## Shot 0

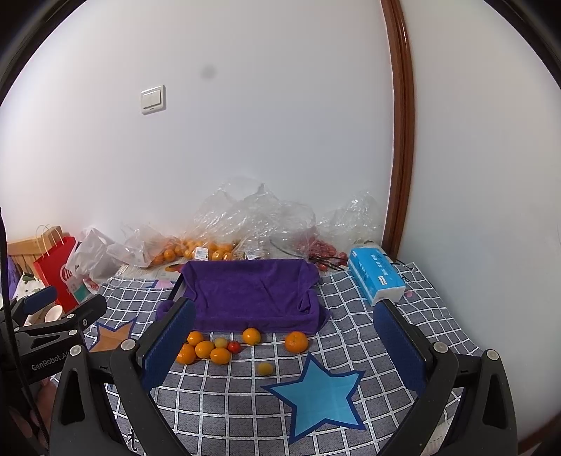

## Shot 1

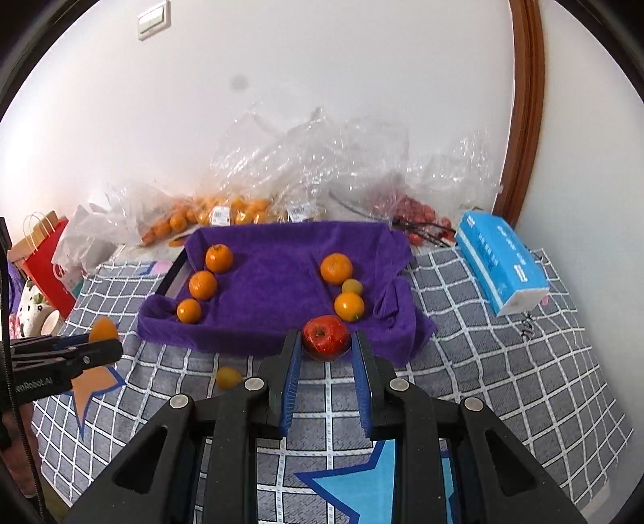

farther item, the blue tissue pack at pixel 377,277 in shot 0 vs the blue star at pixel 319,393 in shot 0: The blue tissue pack
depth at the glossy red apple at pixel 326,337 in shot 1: 4.4 inches
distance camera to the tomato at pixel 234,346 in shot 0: 13.9 inches
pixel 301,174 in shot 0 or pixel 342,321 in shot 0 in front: Pixel 342,321 in shot 0
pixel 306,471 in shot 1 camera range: 6.5 inches
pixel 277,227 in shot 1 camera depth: 15.2 inches
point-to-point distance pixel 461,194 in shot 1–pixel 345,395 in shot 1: 16.2 inches
